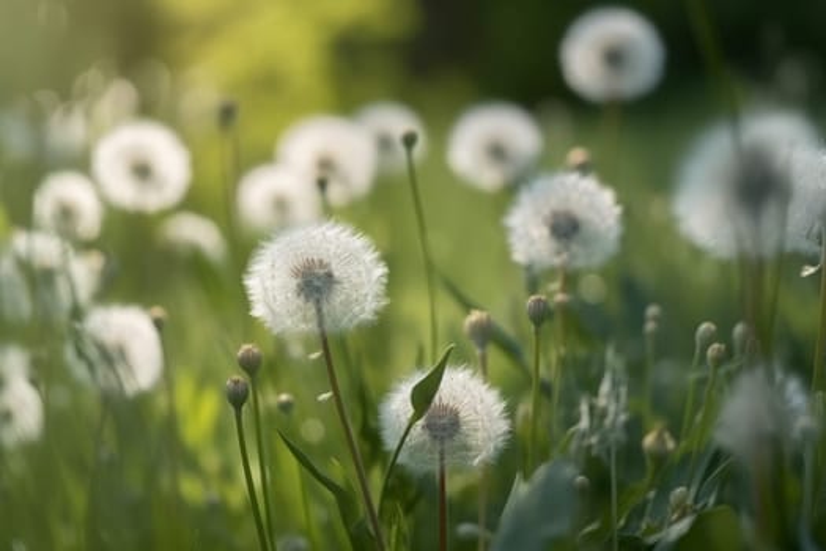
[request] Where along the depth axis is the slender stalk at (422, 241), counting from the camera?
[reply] ~27.9 inches
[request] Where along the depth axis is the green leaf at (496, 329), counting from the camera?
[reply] ~29.0 inches
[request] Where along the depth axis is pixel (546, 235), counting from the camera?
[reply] ~28.7 inches
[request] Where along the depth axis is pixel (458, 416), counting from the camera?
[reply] ~23.8 inches
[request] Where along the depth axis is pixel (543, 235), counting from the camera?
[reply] ~28.7 inches
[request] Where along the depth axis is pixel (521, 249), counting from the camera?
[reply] ~28.6 inches
